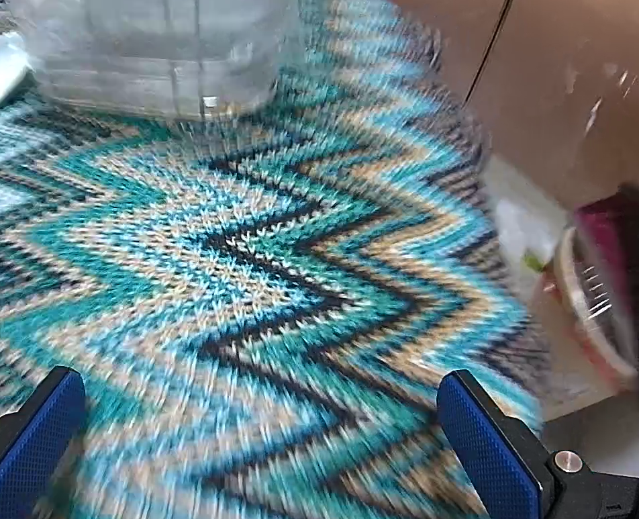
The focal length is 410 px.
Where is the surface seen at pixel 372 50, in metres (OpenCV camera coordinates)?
(0.041, -0.145, 0.263)

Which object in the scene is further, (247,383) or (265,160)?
(265,160)

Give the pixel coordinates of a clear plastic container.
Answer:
[152, 17]

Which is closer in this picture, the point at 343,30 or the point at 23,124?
the point at 23,124

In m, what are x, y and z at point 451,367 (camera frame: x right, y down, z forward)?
(0.048, 0.038, 0.139)

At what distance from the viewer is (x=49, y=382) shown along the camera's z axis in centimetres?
8.6

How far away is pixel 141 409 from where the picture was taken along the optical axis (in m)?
0.111

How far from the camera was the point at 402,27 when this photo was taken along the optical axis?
302 millimetres

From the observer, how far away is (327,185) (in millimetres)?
178

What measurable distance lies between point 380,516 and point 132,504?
7.2 centimetres

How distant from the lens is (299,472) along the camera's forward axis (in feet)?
0.363

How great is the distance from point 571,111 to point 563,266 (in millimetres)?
446

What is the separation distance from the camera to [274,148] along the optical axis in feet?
0.609

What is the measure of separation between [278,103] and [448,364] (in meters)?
0.152

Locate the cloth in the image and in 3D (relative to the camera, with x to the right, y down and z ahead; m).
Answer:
[252, 265], at (-0.024, 0.002, 0.149)

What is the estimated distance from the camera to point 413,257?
0.541 feet

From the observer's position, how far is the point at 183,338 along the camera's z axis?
5.03 inches

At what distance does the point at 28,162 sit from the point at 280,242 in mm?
127

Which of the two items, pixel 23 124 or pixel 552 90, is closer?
pixel 23 124
